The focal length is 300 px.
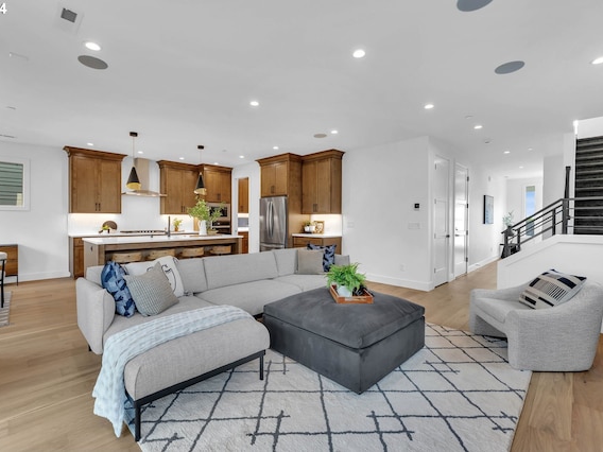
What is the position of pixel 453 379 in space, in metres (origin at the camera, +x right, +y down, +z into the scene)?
(1.20, 1.21, 2.38)

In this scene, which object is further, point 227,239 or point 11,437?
point 227,239

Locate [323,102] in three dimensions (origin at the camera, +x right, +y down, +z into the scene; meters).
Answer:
(0.27, -1.56, 3.81)

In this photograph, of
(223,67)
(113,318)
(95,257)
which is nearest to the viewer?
(113,318)

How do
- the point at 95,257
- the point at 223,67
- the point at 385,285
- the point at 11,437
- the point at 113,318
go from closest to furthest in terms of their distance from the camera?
the point at 11,437 → the point at 113,318 → the point at 223,67 → the point at 95,257 → the point at 385,285

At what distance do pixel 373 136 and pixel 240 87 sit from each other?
2778mm

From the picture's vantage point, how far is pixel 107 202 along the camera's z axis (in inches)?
267

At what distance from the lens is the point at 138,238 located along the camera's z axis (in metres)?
5.24

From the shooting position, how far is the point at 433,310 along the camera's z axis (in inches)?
166

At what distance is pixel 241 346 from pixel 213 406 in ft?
1.35

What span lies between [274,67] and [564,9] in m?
2.24

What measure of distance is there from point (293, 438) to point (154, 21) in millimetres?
2997

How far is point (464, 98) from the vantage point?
3661 millimetres

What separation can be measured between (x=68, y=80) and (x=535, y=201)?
1276 centimetres

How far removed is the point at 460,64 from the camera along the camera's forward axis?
2868 mm

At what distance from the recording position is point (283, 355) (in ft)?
8.95

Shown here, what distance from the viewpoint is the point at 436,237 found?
5637mm

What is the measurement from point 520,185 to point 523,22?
407 inches

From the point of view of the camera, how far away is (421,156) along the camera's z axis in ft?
17.5

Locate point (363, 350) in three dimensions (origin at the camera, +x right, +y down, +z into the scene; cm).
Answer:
(44, 88, 214)

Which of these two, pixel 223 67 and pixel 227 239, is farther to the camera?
pixel 227 239

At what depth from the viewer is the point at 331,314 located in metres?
2.44

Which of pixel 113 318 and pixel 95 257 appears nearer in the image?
pixel 113 318
